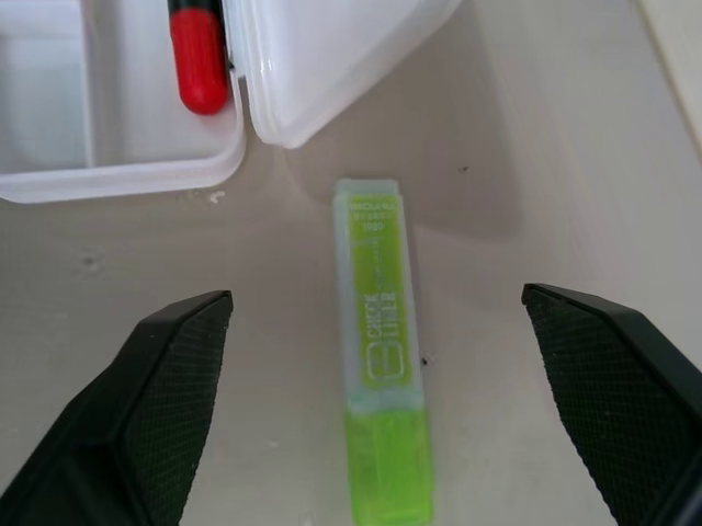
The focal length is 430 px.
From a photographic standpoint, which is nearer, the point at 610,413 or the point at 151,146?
the point at 610,413

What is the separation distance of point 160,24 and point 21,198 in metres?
0.082

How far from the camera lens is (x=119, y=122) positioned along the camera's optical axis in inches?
5.97

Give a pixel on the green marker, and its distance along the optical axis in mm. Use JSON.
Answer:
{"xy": [381, 345], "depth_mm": 149}

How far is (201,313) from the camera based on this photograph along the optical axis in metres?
0.083

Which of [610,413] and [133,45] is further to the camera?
[133,45]

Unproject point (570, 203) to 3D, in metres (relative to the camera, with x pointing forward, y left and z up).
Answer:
(0.189, -0.099, 0.026)

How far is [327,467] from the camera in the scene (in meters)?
0.141

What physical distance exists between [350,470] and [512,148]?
0.145 meters

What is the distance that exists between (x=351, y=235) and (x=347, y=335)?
0.036 meters

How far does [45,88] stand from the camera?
15.4cm

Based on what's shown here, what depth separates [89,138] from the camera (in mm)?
147

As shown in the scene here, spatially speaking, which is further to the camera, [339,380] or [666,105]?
[666,105]

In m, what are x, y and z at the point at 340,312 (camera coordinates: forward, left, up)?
(0.155, 0.001, -0.018)

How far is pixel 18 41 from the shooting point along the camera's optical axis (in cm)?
15.5

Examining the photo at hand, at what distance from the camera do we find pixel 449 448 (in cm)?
14.8

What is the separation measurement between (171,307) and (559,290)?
0.260 feet

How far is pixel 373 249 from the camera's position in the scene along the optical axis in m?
0.157
